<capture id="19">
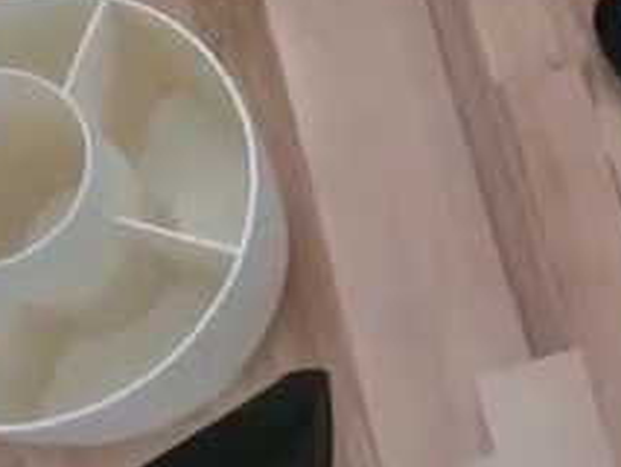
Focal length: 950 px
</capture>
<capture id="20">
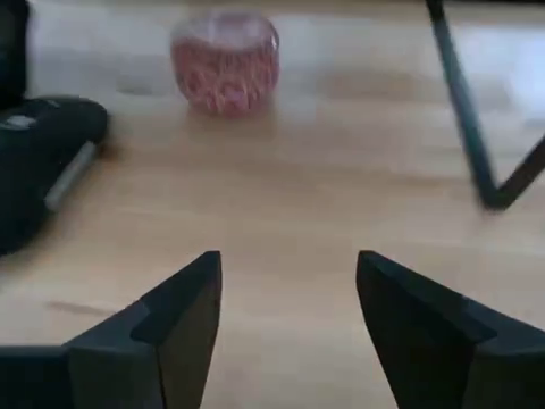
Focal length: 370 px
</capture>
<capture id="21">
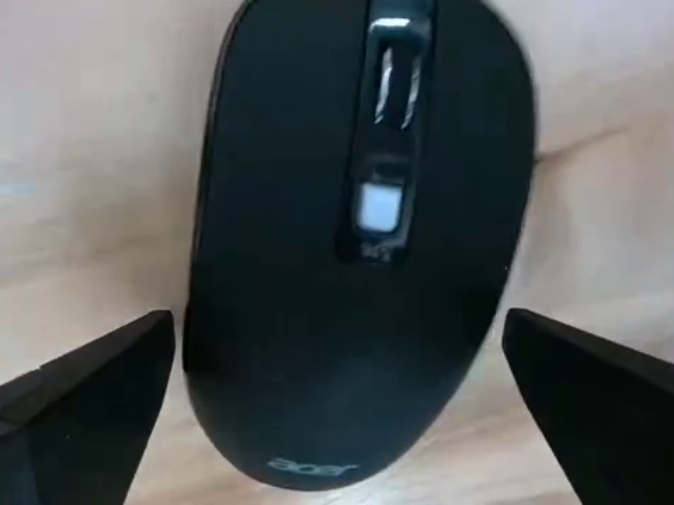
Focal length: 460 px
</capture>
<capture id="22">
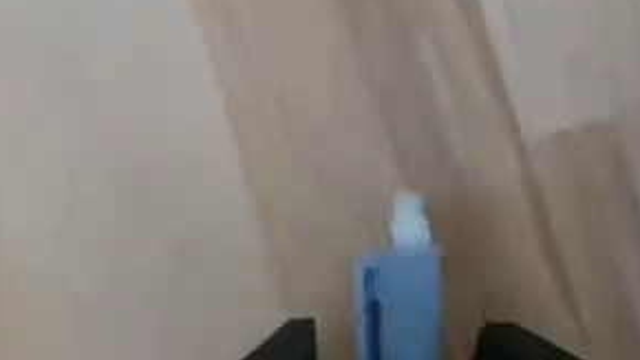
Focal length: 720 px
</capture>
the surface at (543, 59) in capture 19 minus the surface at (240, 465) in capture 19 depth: 0.33 meters.
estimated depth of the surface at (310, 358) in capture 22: 0.09 meters.
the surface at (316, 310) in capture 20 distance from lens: 0.15 meters.
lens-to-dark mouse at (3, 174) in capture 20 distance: 0.17 meters.
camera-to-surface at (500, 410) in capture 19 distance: 0.36 meters.
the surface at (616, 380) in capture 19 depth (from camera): 0.36 meters.
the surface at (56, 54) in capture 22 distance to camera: 0.12 meters.
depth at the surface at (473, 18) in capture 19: 0.42 meters.
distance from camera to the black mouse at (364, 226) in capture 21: 0.09 meters.
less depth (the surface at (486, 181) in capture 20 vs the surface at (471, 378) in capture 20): The surface at (471, 378) in capture 20.
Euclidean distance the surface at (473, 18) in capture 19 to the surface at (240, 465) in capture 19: 0.37 meters.
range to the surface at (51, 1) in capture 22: 0.12 meters.
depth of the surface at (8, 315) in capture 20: 0.15 meters.
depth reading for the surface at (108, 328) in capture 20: 0.06 meters.
